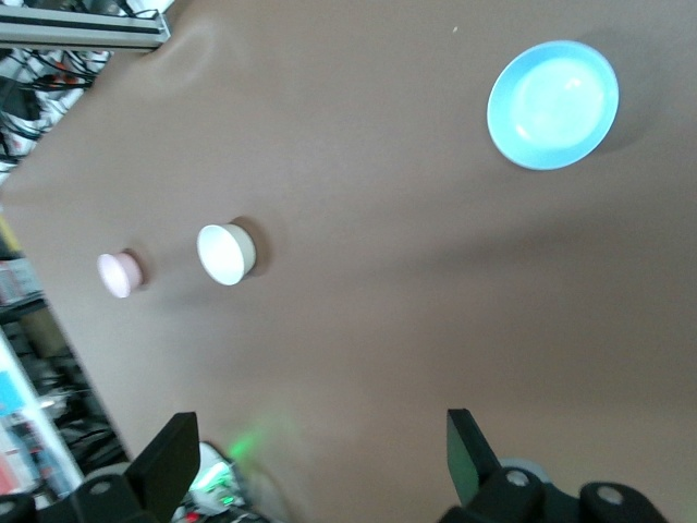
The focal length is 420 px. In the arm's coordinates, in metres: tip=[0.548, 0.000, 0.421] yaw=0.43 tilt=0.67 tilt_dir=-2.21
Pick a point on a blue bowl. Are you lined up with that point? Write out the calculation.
Blue bowl: at (555, 97)
Spot straight below the gripper: (547, 188)
Error right in the picture ≈ -0.008 m
Error up in the picture ≈ 0.098 m
Picture right, in the arm's axes = (cos(yaw), sin(yaw)) = (cos(0.43), sin(0.43)) = (0.909, 0.417)
Picture up, in the arm's axes = (-sin(yaw), cos(yaw)) = (-0.417, 0.909)
Move = error right × picture right + error up × picture up = -0.008 × (0.909, 0.417) + 0.098 × (-0.417, 0.909) = (-0.048, 0.086) m
New position = tip + move = (0.548, 0.000) + (-0.048, 0.086) = (0.500, 0.086) m
Length of the move = √((-0.048)² + 0.086²) = 0.098 m
Lined up (within 0.02 m)? 0.098 ≥ 0.02, so no
